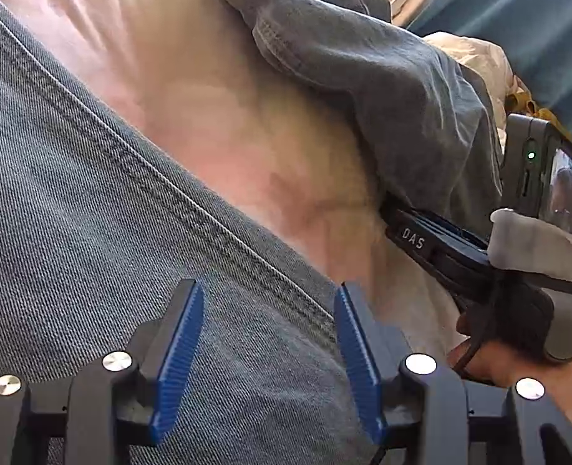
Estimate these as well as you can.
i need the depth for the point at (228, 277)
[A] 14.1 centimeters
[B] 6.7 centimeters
[A]

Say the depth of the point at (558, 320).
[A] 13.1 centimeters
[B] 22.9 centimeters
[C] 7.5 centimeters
[A]

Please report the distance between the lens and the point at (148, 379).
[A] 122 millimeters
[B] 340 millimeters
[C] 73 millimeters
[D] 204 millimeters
[C]

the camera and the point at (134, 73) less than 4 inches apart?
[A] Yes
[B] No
[B]

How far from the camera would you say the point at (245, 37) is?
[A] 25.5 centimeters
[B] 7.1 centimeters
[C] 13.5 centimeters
[A]

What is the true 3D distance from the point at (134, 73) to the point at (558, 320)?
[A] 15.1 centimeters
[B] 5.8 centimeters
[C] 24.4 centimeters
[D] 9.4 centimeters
[C]

